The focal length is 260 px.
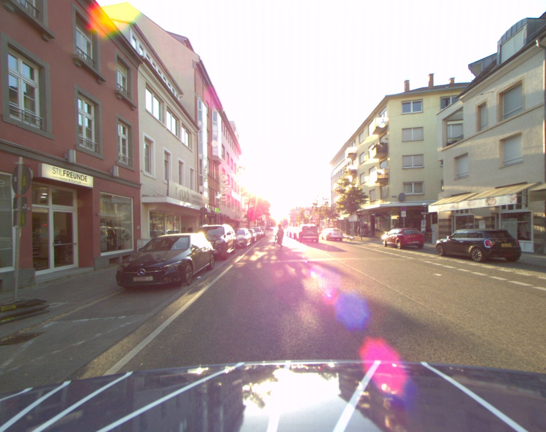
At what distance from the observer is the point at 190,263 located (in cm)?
779

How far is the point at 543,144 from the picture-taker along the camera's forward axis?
485 inches

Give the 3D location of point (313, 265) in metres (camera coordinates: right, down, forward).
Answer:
(1.69, 2.06, 10.75)

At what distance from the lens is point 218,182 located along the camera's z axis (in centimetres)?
3128

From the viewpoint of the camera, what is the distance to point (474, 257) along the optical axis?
10.8m

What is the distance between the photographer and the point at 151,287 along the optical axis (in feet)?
21.8

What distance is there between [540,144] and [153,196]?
65.9 ft

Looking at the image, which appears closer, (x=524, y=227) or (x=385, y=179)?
(x=524, y=227)

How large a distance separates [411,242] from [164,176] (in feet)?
53.4

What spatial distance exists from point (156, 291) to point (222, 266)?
15.5ft

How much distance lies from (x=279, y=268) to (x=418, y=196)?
2488 cm

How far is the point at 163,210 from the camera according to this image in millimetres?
15165

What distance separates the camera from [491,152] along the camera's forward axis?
1543cm

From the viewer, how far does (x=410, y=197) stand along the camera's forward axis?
2906 cm

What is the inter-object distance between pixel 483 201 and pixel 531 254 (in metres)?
3.53

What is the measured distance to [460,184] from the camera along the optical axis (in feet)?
59.6

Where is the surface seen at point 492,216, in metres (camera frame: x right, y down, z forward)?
(13.42, 0.04, 15.29)

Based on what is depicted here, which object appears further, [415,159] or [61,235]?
[415,159]

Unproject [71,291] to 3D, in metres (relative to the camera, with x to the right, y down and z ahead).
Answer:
(-5.62, 2.13, 7.69)

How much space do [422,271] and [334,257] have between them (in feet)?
14.9

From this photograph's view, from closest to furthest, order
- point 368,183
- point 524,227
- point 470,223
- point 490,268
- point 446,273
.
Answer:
1. point 446,273
2. point 490,268
3. point 524,227
4. point 470,223
5. point 368,183

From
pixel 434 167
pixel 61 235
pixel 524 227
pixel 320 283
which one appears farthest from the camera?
pixel 434 167

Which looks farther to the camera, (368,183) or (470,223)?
(368,183)
